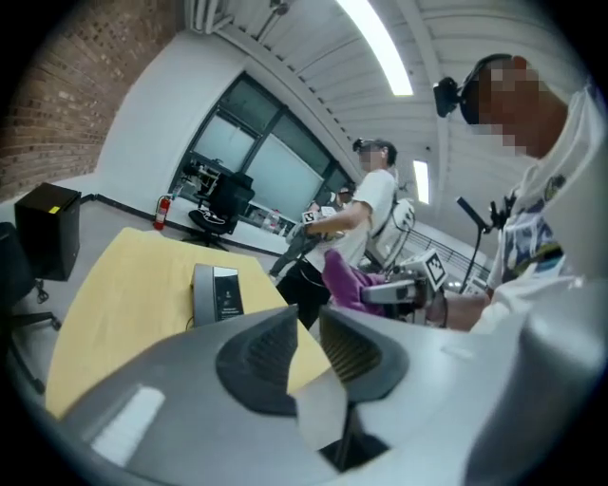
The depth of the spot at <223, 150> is 1.8m.
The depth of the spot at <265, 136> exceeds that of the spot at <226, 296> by 1.7m.
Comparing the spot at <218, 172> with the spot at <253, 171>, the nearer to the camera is the spot at <218, 172>.
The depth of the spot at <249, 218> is 2.5m.
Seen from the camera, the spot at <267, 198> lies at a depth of 2.6m.
